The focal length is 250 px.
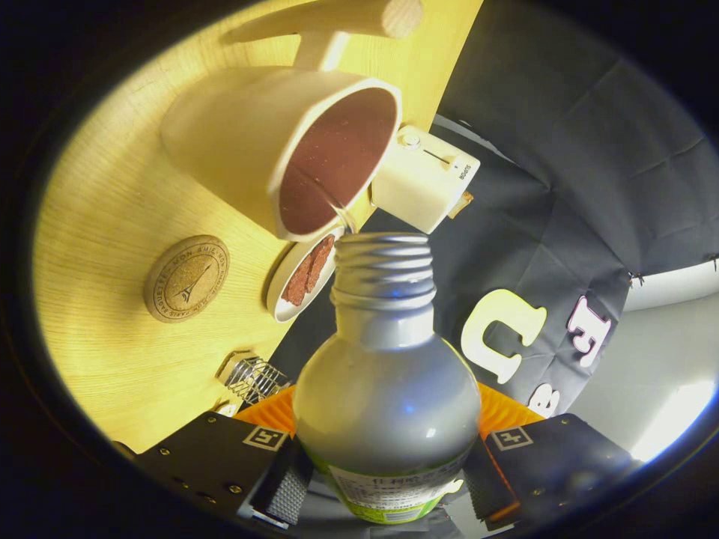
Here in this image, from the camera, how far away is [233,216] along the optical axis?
0.18m

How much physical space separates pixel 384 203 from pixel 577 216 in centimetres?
99.0

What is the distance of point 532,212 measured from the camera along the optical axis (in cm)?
75.8

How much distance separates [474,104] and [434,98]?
1.557 ft

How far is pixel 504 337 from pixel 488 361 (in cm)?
11.2

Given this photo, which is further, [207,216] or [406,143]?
[406,143]

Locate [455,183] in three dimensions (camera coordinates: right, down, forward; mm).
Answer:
(142, -152, 333)

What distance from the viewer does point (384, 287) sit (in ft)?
0.25

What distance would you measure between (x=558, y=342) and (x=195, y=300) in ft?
3.67

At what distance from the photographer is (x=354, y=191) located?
121mm

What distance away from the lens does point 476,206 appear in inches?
29.50

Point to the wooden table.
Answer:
(107, 224)

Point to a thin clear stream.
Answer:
[343, 213]

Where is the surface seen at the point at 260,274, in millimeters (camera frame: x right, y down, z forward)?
(-126, 6, 293)

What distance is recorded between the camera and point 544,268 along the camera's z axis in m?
0.73

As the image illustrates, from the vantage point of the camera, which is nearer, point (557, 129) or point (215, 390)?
point (215, 390)

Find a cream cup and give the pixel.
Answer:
(294, 150)

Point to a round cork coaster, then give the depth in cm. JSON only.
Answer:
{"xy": [187, 278], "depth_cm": 16.0}

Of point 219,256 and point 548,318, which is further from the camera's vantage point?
point 548,318

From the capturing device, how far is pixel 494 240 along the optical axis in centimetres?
73.6

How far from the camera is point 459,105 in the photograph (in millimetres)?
671

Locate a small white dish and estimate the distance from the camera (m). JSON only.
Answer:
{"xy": [302, 278], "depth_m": 0.396}

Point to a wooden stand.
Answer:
(332, 22)
